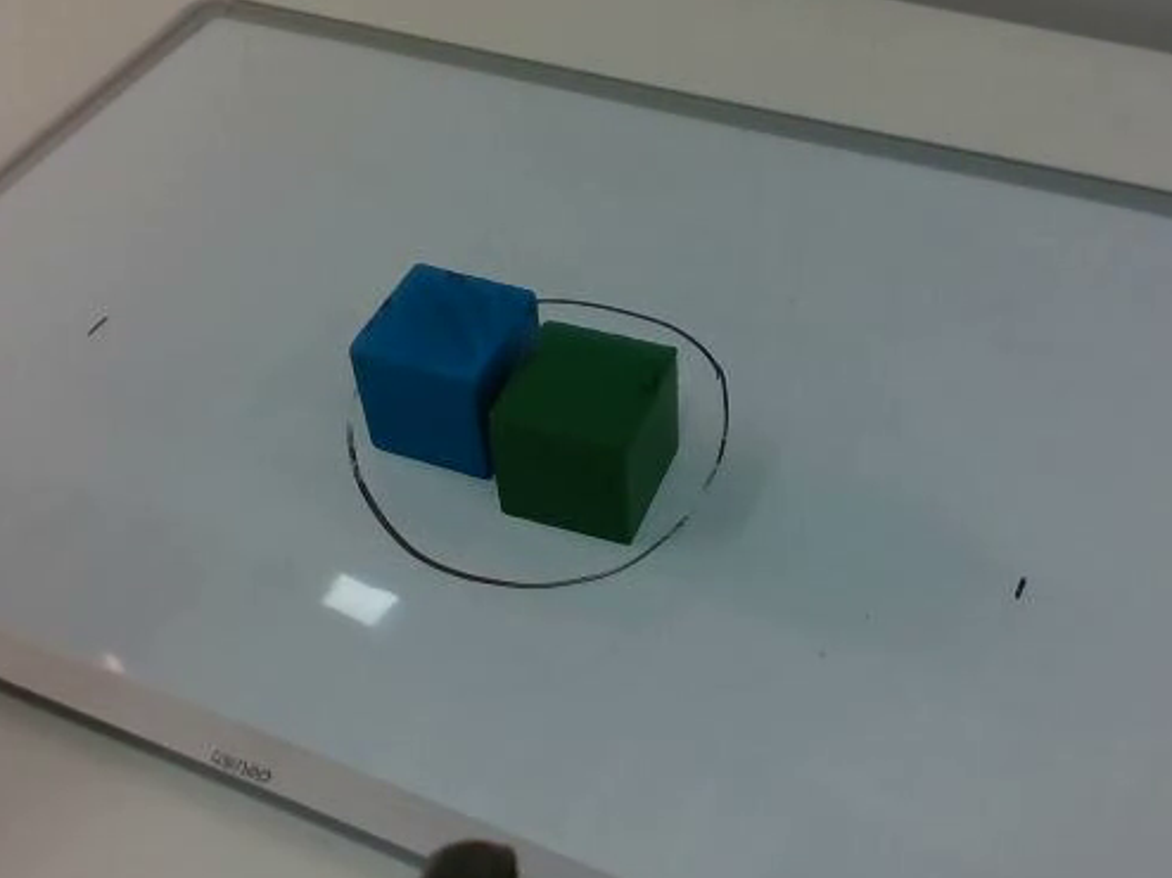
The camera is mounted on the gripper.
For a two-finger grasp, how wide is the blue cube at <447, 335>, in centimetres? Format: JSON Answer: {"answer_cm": 5.4}
